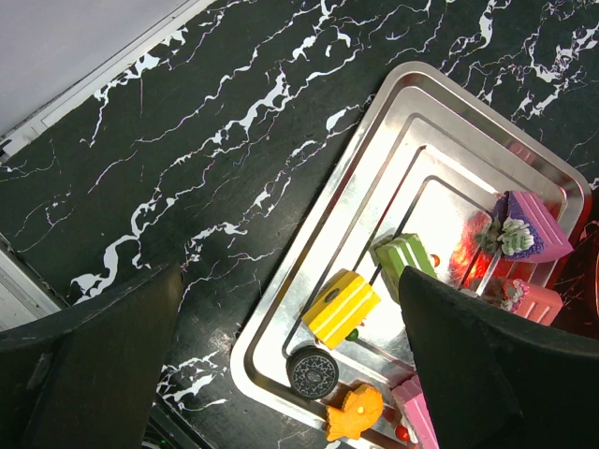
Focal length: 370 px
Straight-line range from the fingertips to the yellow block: 17.8 cm.
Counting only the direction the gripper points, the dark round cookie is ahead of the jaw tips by 2.9 cm.
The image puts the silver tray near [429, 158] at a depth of 35.8 cm.
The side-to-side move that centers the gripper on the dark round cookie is 2.0 cm to the right.
